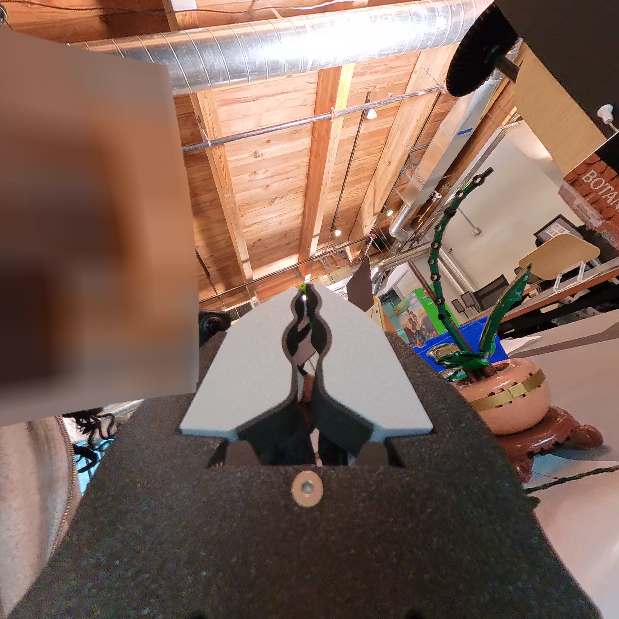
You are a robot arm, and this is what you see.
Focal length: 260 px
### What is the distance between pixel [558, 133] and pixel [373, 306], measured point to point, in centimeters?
It's about 87.9cm.

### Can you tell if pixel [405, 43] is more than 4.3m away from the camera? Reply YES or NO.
NO

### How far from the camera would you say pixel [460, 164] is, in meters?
The depth is 4.642m.

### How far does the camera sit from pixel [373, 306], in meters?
Looks like 1.168m.

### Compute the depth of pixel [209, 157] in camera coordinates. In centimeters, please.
It's 258.4cm away.

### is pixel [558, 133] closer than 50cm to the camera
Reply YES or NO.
YES

